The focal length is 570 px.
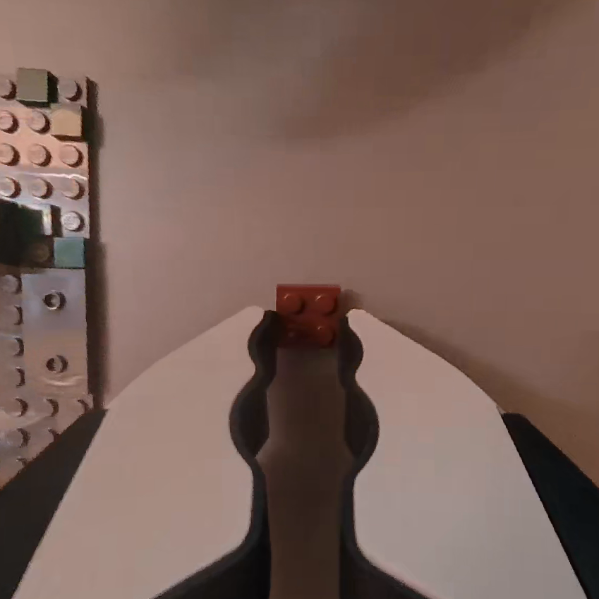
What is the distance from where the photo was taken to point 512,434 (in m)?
0.088

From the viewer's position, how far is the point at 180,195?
152 mm

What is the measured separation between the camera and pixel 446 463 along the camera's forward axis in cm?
8.2

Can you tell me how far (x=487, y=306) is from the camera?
150mm

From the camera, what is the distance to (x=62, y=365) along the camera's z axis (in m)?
0.144
